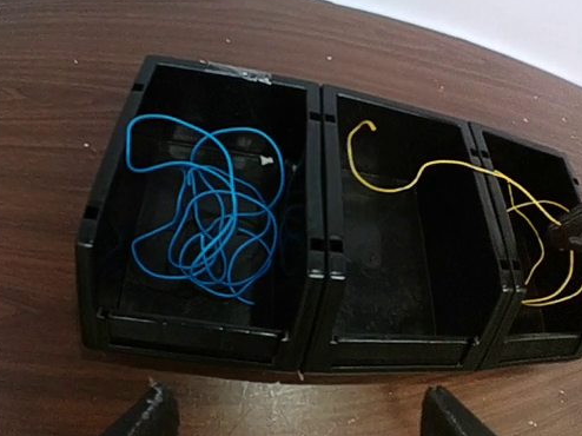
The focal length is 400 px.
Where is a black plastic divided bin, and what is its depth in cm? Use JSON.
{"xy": [233, 92], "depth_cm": 25.6}
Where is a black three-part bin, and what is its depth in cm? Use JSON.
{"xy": [404, 281], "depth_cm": 28.8}
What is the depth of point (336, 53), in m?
0.424
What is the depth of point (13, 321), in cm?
20.1
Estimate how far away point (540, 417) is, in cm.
24.9
